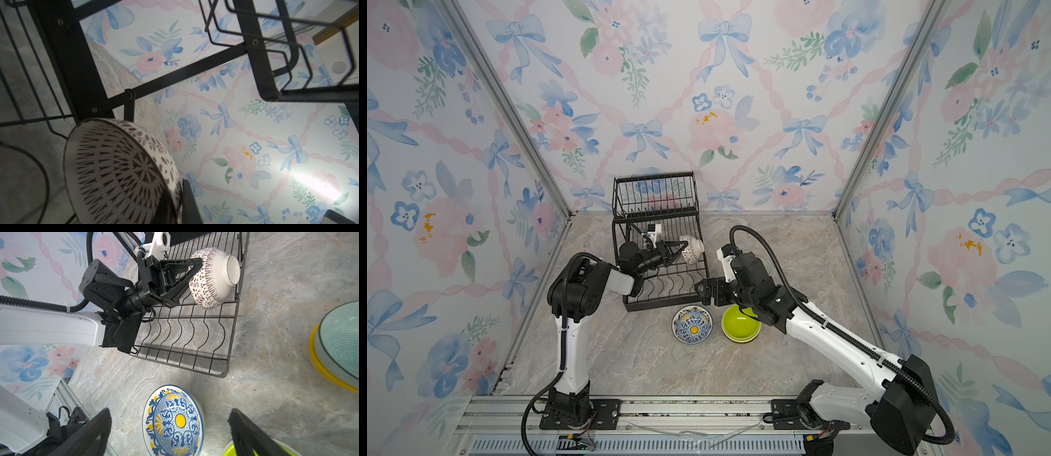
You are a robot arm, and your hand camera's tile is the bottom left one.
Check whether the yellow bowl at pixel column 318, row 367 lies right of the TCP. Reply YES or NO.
YES

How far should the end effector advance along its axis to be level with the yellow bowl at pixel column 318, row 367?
Looks like 82 mm.

